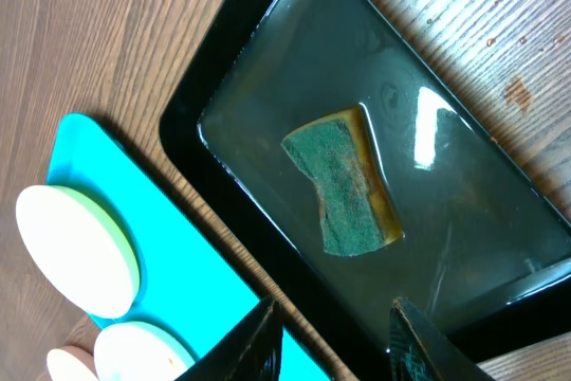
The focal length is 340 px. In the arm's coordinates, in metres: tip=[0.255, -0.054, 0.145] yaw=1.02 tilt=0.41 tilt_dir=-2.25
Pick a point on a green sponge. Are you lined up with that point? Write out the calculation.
Green sponge: pixel (343, 191)
Spot straight below the gripper: (426, 166)
Error right in the picture ≈ -0.049 m
Error up in the picture ≈ -0.017 m
Picture right, in the arm's axes = (cos(yaw), sin(yaw)) = (cos(1.02), sin(1.02)) = (0.523, 0.852)
Picture up, in the arm's axes = (-sin(yaw), cos(yaw)) = (-0.852, 0.523)
Move = error right × picture right + error up × picture up = -0.049 × (0.523, 0.852) + (-0.017) × (-0.852, 0.523) = (-0.011, -0.051) m
New position = tip + move = (0.255, -0.054) + (-0.011, -0.051) = (0.244, -0.105) m
Length of the move = √((-0.011)² + (-0.051)²) = 0.052 m
Lined up (within 0.02 m)? 0.052 ≥ 0.02, so no
